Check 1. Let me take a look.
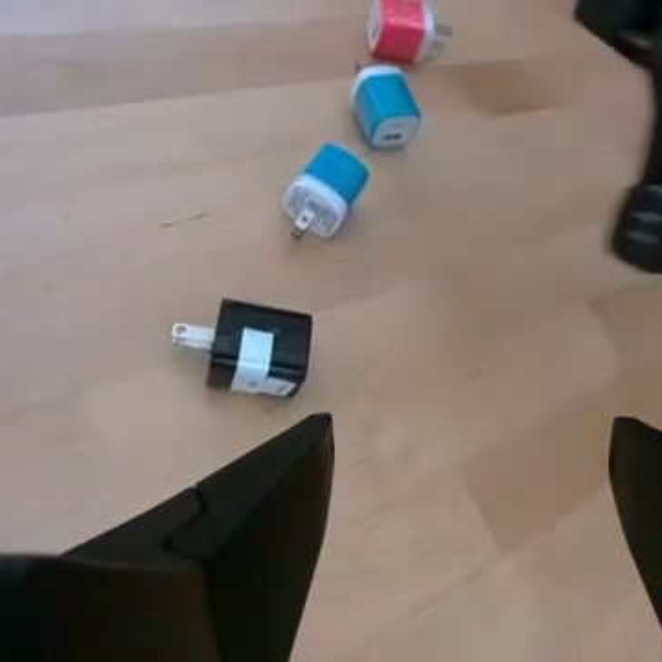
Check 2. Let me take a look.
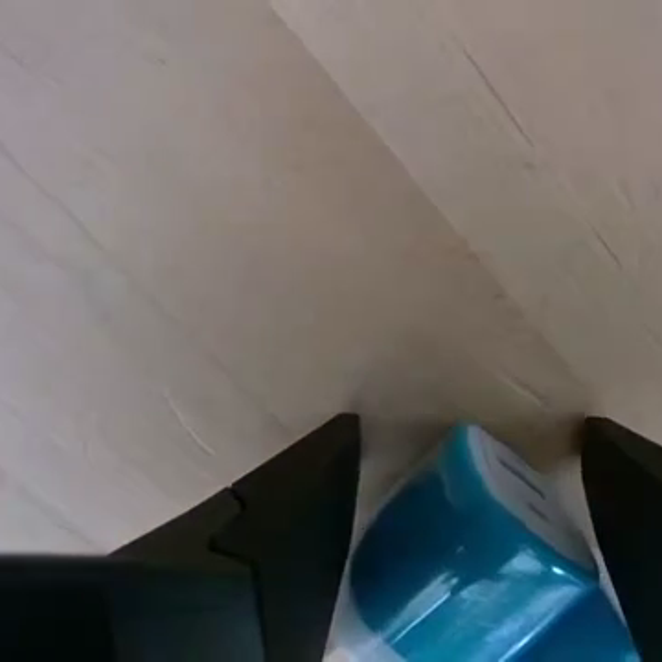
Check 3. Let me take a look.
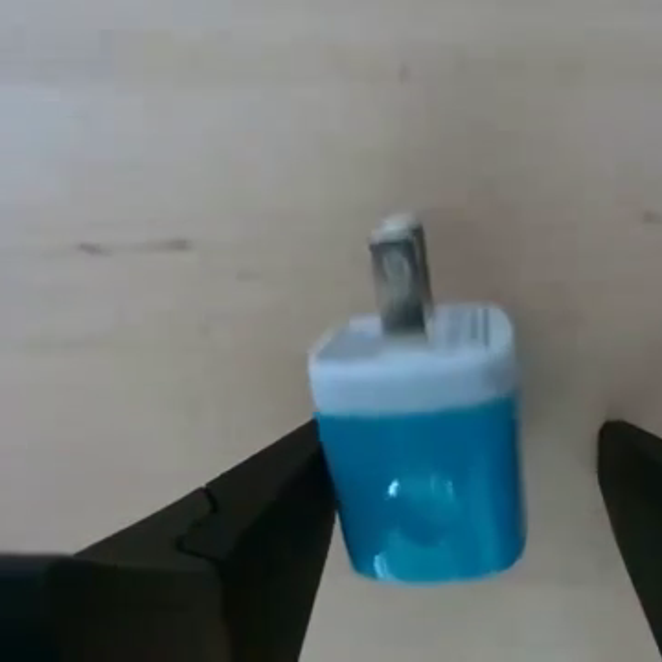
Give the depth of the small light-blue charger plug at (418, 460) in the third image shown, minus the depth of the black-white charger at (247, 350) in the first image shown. -16.0 cm
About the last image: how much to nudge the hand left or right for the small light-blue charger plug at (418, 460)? 0.9 cm left
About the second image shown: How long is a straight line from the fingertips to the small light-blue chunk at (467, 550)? 2.5 cm
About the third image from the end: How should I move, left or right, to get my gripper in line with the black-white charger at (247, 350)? Left
